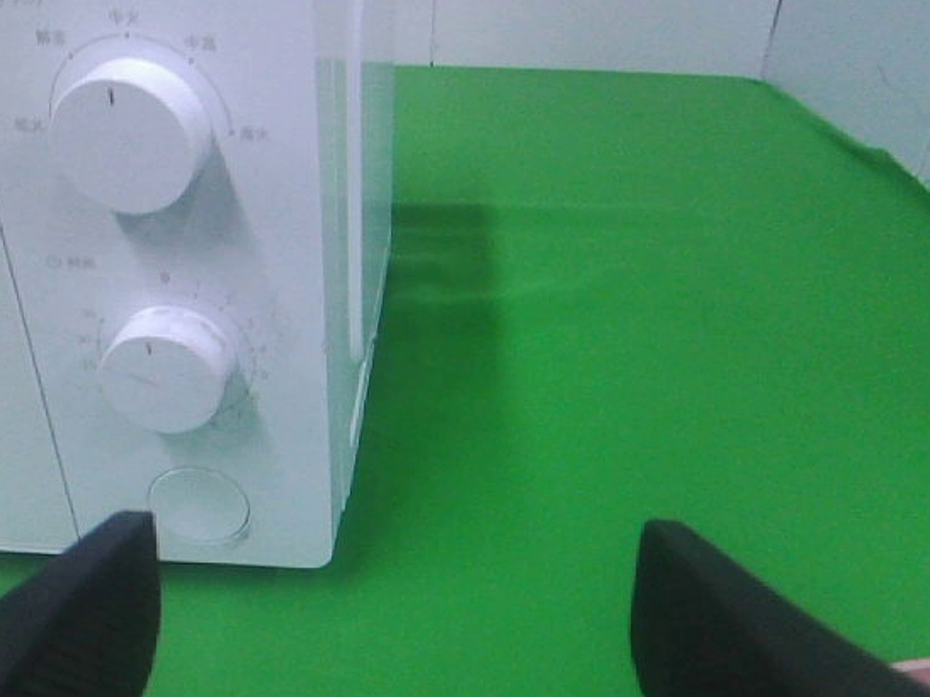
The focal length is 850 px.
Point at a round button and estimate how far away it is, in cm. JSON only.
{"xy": [131, 126], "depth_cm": 21.1}
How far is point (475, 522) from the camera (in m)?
0.351
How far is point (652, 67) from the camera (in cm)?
98.0
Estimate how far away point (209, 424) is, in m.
0.277
